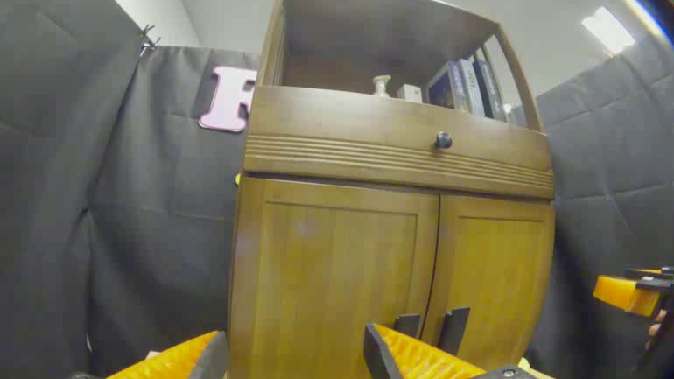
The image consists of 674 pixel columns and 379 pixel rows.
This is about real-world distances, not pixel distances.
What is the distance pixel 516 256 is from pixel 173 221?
3.605ft

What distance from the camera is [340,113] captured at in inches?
16.22

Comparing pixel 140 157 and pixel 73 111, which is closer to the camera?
pixel 73 111

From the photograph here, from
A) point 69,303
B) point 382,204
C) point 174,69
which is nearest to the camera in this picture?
point 382,204

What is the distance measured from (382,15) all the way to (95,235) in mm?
1387

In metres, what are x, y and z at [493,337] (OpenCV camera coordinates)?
(0.290, 0.286, 0.373)

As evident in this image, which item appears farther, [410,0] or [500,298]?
[410,0]

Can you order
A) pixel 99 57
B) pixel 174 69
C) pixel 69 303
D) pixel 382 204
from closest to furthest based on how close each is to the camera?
1. pixel 382 204
2. pixel 69 303
3. pixel 99 57
4. pixel 174 69

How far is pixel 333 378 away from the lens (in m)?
0.329

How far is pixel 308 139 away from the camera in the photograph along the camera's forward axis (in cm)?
39.3

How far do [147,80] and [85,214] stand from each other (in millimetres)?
819

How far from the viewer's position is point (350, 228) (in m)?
0.369

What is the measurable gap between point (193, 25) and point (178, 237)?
86.37 inches

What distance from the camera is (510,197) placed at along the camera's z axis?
41.2cm

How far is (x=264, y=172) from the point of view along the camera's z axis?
1.237 feet

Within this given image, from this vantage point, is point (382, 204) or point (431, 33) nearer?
point (382, 204)

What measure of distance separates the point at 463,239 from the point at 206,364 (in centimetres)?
38.3

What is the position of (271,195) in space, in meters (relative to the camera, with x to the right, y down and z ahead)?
(-0.086, 0.009, 0.362)

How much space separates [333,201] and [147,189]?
0.956 meters

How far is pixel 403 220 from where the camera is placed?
1.255 feet

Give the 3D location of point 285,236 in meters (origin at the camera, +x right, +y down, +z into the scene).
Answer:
(-0.066, 0.070, 0.354)

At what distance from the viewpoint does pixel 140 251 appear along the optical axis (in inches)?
35.09

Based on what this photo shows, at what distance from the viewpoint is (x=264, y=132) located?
0.388m
